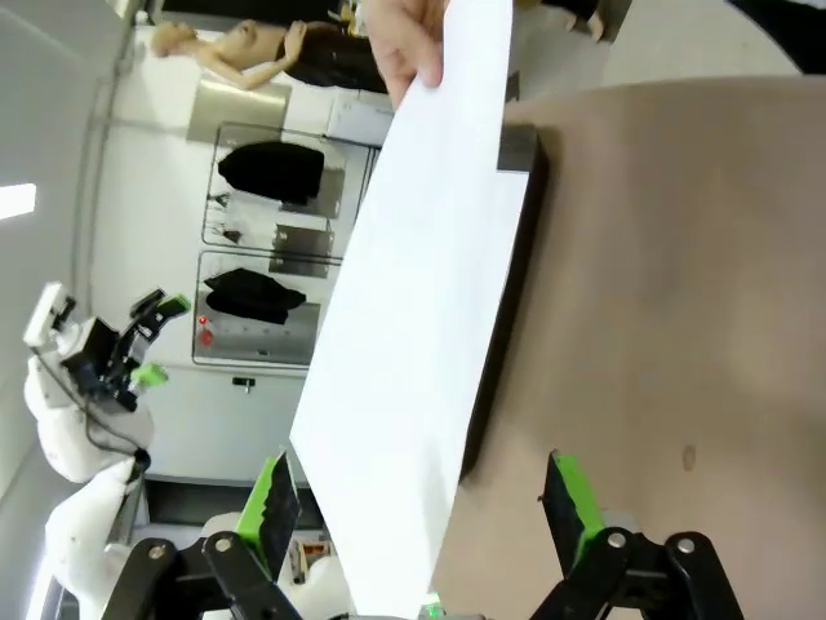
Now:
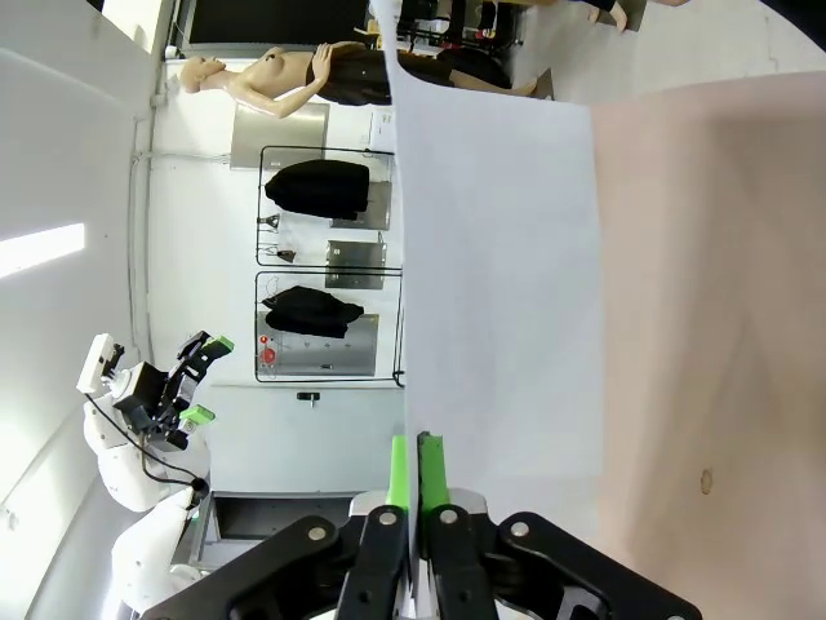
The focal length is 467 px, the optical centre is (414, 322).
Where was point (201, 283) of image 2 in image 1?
[145, 257]
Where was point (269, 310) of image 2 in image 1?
[210, 290]
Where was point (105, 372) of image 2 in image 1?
[54, 325]
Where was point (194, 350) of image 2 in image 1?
[149, 308]
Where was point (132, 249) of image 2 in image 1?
[79, 217]
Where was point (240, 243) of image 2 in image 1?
[187, 219]
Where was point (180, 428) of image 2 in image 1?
[130, 388]
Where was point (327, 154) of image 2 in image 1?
[283, 136]
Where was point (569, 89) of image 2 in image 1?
[536, 93]
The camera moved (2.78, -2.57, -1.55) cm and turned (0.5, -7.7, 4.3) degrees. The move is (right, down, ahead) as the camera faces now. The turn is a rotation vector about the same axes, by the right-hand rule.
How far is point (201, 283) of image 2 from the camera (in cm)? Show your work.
Same point in image 1: (145, 257)
Lens distortion: too large to triangulate
Depth by eye: about 383.1 cm
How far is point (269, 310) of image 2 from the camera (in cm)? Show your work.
Same point in image 1: (210, 290)
Lens distortion: too large to triangulate
Depth by eye: about 397.5 cm
